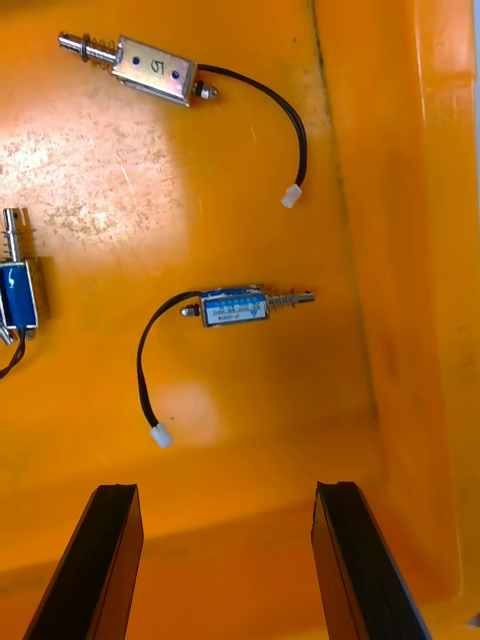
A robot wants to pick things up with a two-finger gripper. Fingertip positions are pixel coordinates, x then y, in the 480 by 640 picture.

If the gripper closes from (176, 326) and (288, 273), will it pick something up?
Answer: Yes

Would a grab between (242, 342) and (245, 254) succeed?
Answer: Yes

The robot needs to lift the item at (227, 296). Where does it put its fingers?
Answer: [[215, 263], [221, 338]]

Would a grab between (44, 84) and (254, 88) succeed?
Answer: Yes

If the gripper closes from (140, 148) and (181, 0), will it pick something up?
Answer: Yes

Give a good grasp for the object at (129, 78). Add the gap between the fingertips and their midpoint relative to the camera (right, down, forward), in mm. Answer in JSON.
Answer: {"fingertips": [[127, 117], [150, 19]], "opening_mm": 37, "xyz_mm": [-37, -96, 156]}

